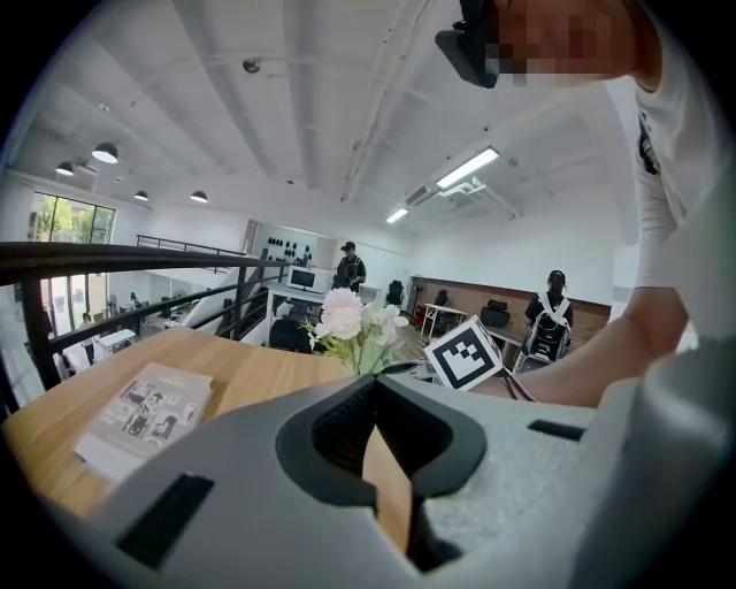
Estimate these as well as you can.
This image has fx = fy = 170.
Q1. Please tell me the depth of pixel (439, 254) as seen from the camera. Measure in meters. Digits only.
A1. 4.72

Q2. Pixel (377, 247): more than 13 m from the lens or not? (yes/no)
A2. No.

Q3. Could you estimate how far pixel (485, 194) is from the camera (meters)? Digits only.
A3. 2.27

